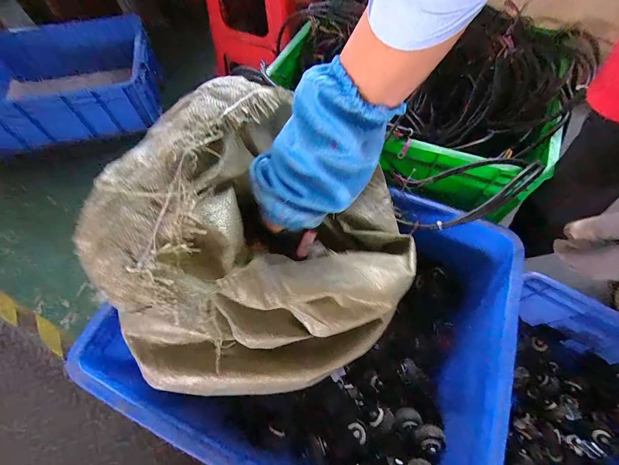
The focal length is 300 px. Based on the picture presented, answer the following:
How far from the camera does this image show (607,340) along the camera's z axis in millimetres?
666

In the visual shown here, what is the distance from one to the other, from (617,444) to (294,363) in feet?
2.555

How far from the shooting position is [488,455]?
1.287 feet

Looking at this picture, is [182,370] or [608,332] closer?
[182,370]

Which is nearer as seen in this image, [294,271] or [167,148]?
[167,148]

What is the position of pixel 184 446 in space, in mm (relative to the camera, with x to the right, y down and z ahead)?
(-162, 277, 387)

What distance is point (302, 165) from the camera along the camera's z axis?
301 millimetres

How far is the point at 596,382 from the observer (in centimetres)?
67.1

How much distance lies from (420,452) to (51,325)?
895 mm

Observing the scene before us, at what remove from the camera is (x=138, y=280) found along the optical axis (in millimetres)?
259

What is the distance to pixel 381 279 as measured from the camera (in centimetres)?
36.2

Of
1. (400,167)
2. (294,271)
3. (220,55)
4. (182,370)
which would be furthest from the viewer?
(220,55)

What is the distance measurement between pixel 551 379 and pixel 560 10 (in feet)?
2.730

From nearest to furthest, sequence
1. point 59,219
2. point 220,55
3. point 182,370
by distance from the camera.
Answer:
point 182,370
point 59,219
point 220,55

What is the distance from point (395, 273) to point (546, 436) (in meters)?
0.613

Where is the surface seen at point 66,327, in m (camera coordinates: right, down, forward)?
(-0.633, 0.248, 0.781)

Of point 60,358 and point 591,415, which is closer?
point 591,415

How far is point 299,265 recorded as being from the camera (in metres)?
0.340

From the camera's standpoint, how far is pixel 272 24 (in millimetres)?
1147

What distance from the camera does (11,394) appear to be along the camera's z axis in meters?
0.717

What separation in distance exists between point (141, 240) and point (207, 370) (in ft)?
0.656

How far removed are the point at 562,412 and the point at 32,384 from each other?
1224 mm

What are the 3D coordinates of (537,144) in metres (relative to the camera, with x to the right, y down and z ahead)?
(0.429, -0.165, 0.565)
